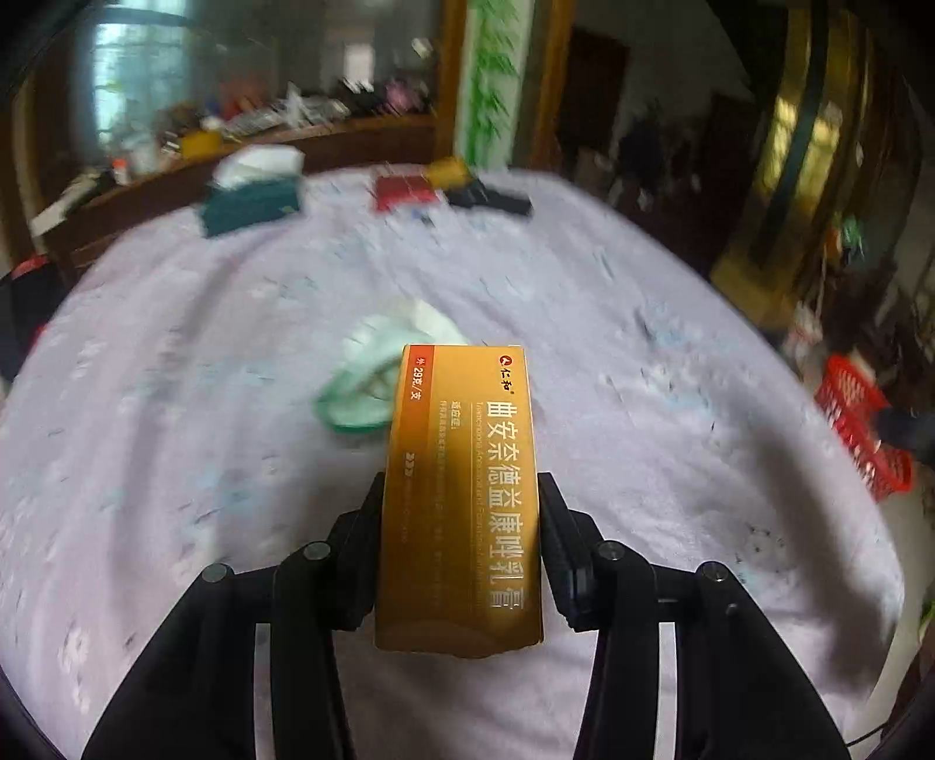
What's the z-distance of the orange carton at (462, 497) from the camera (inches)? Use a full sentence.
The camera is separated from the orange carton at (462, 497) by 4.0 inches.

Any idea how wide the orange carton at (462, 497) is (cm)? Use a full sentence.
Width-wise, the orange carton at (462, 497) comes in at 4.6 centimetres.

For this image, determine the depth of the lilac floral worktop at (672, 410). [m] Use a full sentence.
Along the camera's viewing axis, the lilac floral worktop at (672, 410) is 0.222 metres out.

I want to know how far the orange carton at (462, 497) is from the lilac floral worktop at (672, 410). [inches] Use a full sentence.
The direct distance between the orange carton at (462, 497) and the lilac floral worktop at (672, 410) works out to 7.5 inches.

